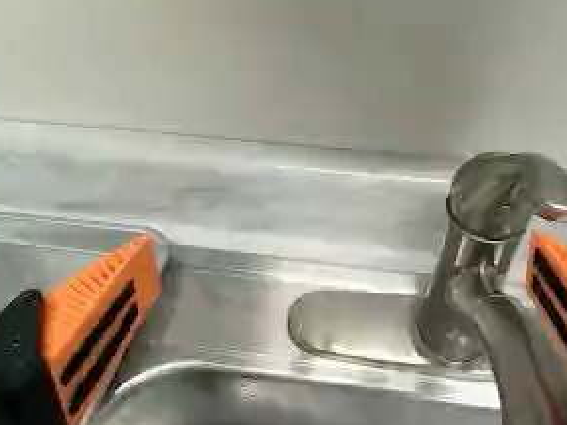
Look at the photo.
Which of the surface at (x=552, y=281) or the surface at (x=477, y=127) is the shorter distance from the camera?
The surface at (x=552, y=281)
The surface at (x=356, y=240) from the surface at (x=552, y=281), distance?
29.2cm
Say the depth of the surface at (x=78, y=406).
14.7cm
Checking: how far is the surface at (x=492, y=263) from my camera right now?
27.5cm
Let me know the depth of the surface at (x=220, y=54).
35.7cm
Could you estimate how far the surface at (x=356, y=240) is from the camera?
44.8cm
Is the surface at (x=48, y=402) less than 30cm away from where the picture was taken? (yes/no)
Yes
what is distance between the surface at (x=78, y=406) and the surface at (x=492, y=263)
22.2cm
